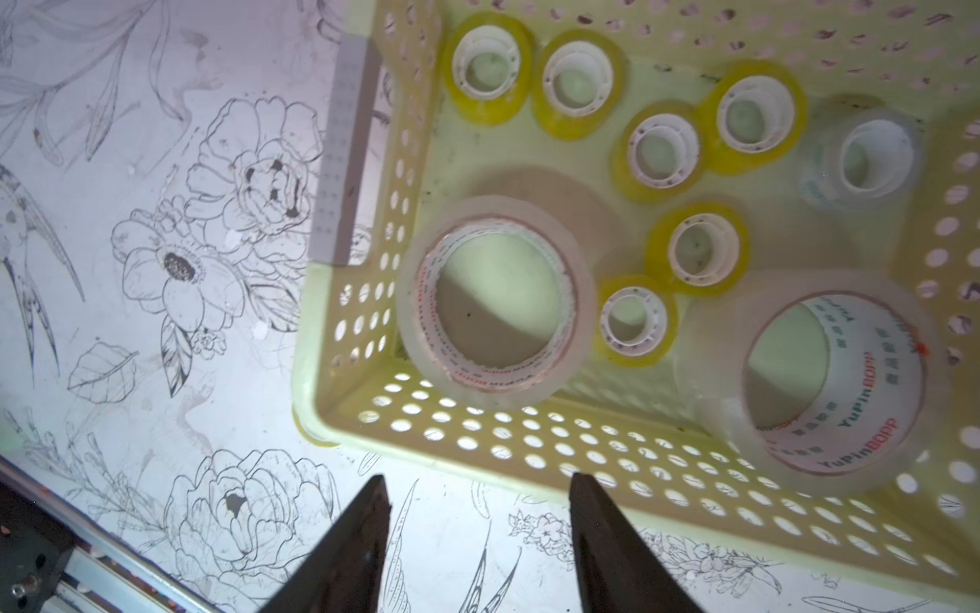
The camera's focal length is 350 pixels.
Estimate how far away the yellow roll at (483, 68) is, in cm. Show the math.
Real size: about 5.0 cm
Opposite edges: (441, 62), (531, 75)
Size in pixels = sqrt((531 - 441)^2 + (75 - 62)^2) = 91 px
Distance from the camera = focal length * real size / size in pixels = 350 * 5.0 / 91 = 19.2 cm
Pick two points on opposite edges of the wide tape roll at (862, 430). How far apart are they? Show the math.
Real size: about 10.0 cm
Opposite edges: (809, 271), (815, 494)
Size in pixels = sqrt((815 - 809)^2 + (494 - 271)^2) = 223 px
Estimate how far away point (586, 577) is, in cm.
8.8
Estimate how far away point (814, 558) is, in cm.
13.3
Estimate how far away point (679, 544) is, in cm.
21.7
